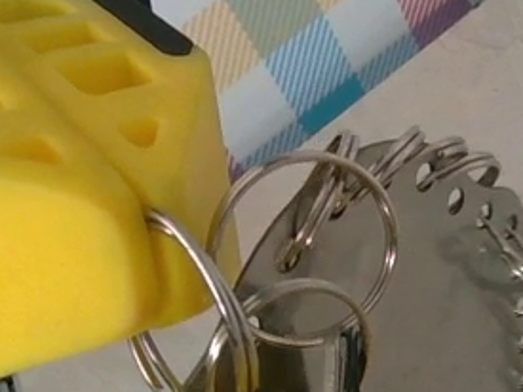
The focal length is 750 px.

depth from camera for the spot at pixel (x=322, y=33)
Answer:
84.0 centimeters
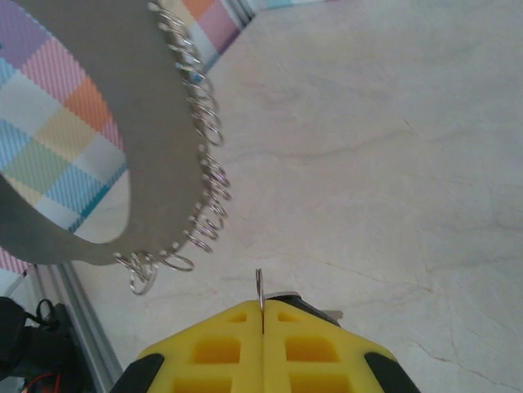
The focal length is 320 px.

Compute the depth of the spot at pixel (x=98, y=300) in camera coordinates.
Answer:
50.7 centimeters
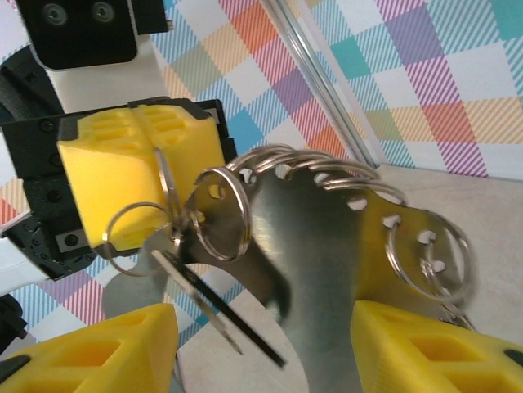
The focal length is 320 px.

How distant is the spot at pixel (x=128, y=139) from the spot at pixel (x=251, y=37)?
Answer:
75.1 centimeters
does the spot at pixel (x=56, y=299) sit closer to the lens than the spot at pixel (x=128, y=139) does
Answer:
no
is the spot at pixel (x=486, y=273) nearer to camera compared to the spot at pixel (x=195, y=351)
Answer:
yes
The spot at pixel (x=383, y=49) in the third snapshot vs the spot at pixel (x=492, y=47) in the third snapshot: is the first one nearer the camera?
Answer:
no
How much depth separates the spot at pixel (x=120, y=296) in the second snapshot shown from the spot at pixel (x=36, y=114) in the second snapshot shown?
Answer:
13.6 centimeters
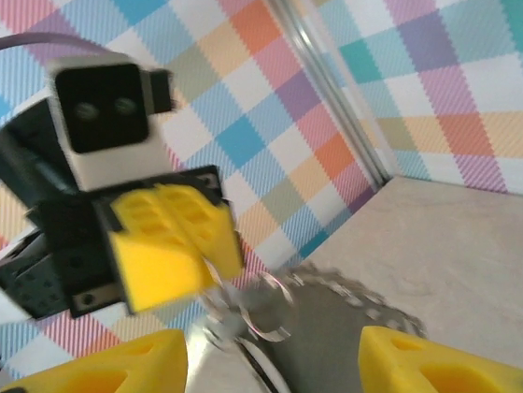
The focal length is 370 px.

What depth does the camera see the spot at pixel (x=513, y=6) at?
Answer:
44.5 centimeters
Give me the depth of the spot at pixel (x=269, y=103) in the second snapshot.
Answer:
54.9 centimeters
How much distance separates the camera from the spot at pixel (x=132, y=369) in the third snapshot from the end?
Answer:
6.0 centimeters
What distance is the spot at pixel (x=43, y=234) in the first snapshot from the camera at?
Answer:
7.4 centimeters
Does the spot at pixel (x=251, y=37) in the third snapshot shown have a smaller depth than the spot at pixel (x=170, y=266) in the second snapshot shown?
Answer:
no
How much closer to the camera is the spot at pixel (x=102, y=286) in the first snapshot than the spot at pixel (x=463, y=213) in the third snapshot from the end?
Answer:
21.9 centimeters
